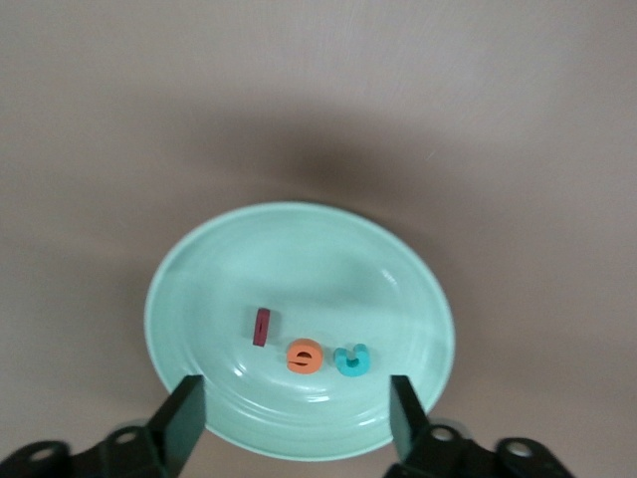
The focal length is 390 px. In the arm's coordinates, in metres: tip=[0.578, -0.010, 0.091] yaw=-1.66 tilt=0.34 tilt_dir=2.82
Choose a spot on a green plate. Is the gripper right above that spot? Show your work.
Green plate: at (341, 284)
Going straight down, the gripper lands at: (317, 275)
Gap right in the picture ~ 0.017 m
Gap up in the picture ~ -0.007 m
Picture right, in the arm's axes = (cos(yaw), sin(yaw)) = (cos(-1.66), sin(-1.66)) = (-0.089, -0.996)
Picture up, in the arm's axes = (-sin(yaw), cos(yaw)) = (0.996, -0.089)
Move = gap right * picture right + gap up * picture up = 0.017 * (-0.089, -0.996) + (-0.007) * (0.996, -0.089) = (-0.008, -0.016) m
Target = tip + move = (0.578, -0.010) + (-0.008, -0.016) = (0.570, -0.026) m
Length of the move = sqrt((-0.008)**2 + (-0.016)**2) = 0.018 m
Lined up (within 0.02 m)? 0.018 < 0.02, so yes
